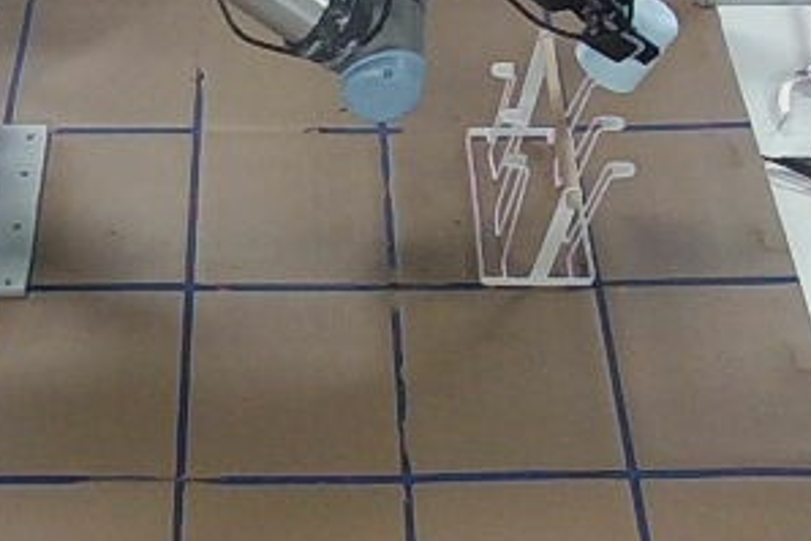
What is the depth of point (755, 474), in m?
1.056
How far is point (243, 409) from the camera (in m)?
1.101
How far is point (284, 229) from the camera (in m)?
1.221
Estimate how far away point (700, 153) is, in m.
1.267
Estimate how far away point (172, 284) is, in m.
1.183
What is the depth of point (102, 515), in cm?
104.5
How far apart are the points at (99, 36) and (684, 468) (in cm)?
92.9
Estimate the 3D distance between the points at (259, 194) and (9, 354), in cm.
36.1
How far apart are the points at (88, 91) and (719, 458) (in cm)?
89.4
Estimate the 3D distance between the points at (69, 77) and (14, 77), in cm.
7.3
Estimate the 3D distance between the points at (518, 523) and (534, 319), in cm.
24.9
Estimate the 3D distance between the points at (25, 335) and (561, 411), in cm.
60.7
